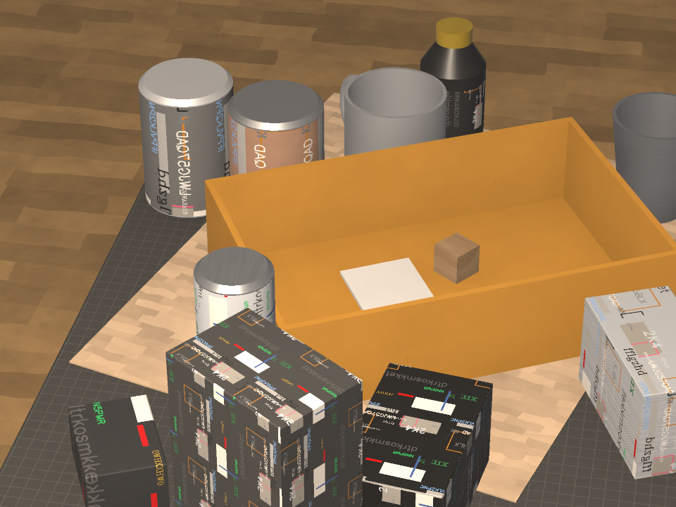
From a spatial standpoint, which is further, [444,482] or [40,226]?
[40,226]

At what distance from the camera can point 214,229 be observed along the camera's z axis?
151.9 centimetres

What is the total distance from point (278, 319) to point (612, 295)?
0.764 ft

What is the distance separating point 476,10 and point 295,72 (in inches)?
13.96

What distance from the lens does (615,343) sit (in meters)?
1.357

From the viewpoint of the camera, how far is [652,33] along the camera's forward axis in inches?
126.07

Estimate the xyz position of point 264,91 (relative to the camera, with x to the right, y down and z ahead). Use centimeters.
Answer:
(-5.7, -12.5, 156.2)

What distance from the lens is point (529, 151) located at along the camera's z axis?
159.7cm

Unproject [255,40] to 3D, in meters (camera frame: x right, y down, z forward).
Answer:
(-0.130, -0.336, 3.186)

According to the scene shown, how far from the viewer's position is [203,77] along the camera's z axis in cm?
158.0

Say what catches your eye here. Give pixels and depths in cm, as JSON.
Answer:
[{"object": "can", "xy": [184, 133], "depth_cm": 156.4}]

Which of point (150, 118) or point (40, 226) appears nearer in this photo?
point (150, 118)

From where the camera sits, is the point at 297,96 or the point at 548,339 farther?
the point at 297,96

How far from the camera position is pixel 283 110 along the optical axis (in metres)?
1.538

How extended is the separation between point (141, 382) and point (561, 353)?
30.2 cm

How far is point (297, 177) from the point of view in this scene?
5.055ft

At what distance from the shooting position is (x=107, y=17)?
10.662ft

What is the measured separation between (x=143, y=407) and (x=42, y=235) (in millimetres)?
1408
